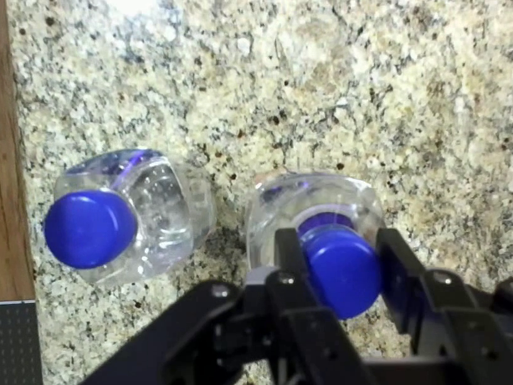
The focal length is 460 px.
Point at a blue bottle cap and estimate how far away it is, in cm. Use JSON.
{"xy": [346, 276], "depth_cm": 15.5}
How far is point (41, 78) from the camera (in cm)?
34.1
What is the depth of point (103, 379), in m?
0.089
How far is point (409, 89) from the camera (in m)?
0.340
